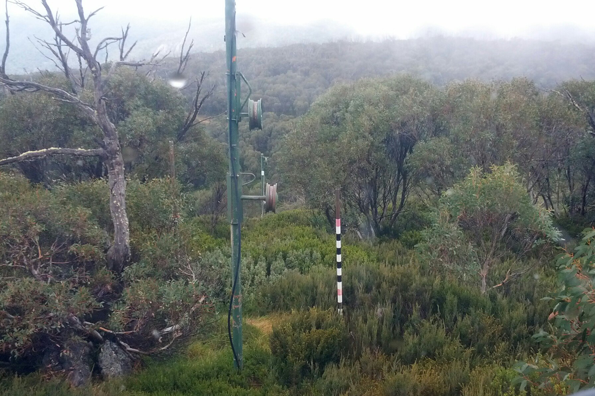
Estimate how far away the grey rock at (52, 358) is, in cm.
568.4
